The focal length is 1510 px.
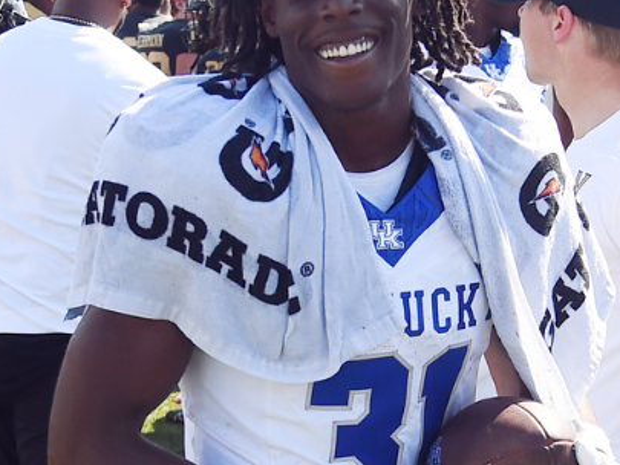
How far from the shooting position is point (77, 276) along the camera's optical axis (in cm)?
206

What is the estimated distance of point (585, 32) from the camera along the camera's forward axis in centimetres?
314

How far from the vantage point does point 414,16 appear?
2411mm

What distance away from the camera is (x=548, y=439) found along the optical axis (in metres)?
2.08

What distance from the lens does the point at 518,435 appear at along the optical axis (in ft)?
6.81

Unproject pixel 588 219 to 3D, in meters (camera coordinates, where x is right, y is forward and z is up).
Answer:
(0.51, 2.85, 0.02)

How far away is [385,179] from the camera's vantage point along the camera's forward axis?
2229mm

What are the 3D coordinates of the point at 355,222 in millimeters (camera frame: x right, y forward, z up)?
(62, 2098, 13)

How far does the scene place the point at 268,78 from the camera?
220 centimetres

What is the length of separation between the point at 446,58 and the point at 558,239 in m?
0.35

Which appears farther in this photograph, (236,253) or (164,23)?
(164,23)

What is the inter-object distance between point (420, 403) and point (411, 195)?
0.99ft

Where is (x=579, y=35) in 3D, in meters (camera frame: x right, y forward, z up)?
(0.54, 3.14, 0.40)

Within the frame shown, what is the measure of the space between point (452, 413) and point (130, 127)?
0.65 m

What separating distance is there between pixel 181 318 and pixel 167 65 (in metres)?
8.04

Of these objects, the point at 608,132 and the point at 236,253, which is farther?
the point at 608,132

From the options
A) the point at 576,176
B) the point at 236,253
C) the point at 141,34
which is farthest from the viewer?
the point at 141,34

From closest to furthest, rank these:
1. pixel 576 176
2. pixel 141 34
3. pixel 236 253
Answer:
1. pixel 236 253
2. pixel 576 176
3. pixel 141 34

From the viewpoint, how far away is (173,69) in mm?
10279

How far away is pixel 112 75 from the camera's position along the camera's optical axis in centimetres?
416

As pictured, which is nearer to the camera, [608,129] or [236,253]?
[236,253]

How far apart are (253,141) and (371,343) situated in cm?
32

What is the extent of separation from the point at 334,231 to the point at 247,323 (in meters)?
0.17
